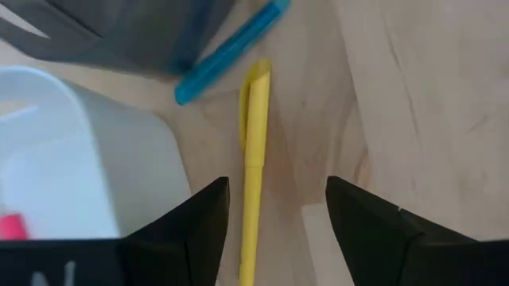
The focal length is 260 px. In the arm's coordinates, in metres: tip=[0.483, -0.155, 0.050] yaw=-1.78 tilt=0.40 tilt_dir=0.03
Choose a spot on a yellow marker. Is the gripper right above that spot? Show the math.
Yellow marker: at (254, 159)
Going straight down, the gripper lands at: (281, 179)
Offset right in the image: about -0.016 m
Offset up in the image: about 0.013 m
Image right, in the arm's axes = (cos(yaw), sin(yaw)) = (cos(-1.78), sin(-1.78)) = (-0.208, -0.978)
Image up, in the arm's axes = (-sin(yaw), cos(yaw)) = (0.978, -0.208)
Move = offset right * image right + offset up * image up = -0.016 * (-0.208, -0.978) + 0.013 * (0.978, -0.208) = (0.016, 0.013) m
New position = tip + move = (0.483, -0.155) + (0.016, 0.013) = (0.499, -0.142) m
Distance to move = sqrt(0.016^2 + 0.013^2) = 0.021 m
Lined up (within 0.02 m)? 0.021 >= 0.02, so no
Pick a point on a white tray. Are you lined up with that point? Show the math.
White tray: at (79, 159)
Going straight down, the gripper lands at: (281, 179)
Offset right in the image: about -0.133 m
Offset up in the image: about 0.013 m
Image right, in the arm's axes = (cos(yaw), sin(yaw)) = (cos(-1.78), sin(-1.78)) = (-0.208, -0.978)
Image up, in the arm's axes = (-sin(yaw), cos(yaw)) = (0.978, -0.208)
Move = offset right * image right + offset up * image up = -0.133 * (-0.208, -0.978) + 0.013 * (0.978, -0.208) = (0.040, 0.127) m
New position = tip + move = (0.483, -0.155) + (0.040, 0.127) = (0.523, -0.028) m
Distance to move = sqrt(0.040^2 + 0.127^2) = 0.133 m
Lined up (within 0.02 m)? 0.133 >= 0.02, so no
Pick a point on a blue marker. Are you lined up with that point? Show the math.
Blue marker: at (231, 52)
Going straight down, the gripper lands at: (281, 179)
Offset right in the image: about -0.029 m
Offset up in the image: about 0.076 m
Image right, in the arm's axes = (cos(yaw), sin(yaw)) = (cos(-1.78), sin(-1.78)) = (-0.208, -0.978)
Image up, in the arm's axes = (-sin(yaw), cos(yaw)) = (0.978, -0.208)
Move = offset right * image right + offset up * image up = -0.029 * (-0.208, -0.978) + 0.076 * (0.978, -0.208) = (0.080, 0.013) m
New position = tip + move = (0.483, -0.155) + (0.080, 0.013) = (0.563, -0.142) m
Distance to move = sqrt(0.080^2 + 0.013^2) = 0.081 m
Lined up (within 0.02 m)? 0.081 >= 0.02, so no
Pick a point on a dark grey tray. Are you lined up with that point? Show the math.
Dark grey tray: at (119, 32)
Going straight down, the gripper lands at: (281, 179)
Offset right in the image: about -0.054 m
Offset up in the image: about 0.057 m
Image right, in the arm's axes = (cos(yaw), sin(yaw)) = (cos(-1.78), sin(-1.78)) = (-0.208, -0.978)
Image up, in the arm's axes = (-sin(yaw), cos(yaw)) = (0.978, -0.208)
Move = offset right * image right + offset up * image up = -0.054 * (-0.208, -0.978) + 0.057 * (0.978, -0.208) = (0.067, 0.041) m
New position = tip + move = (0.483, -0.155) + (0.067, 0.041) = (0.550, -0.114) m
Distance to move = sqrt(0.067^2 + 0.041^2) = 0.079 m
Lined up (within 0.02 m)? 0.079 >= 0.02, so no
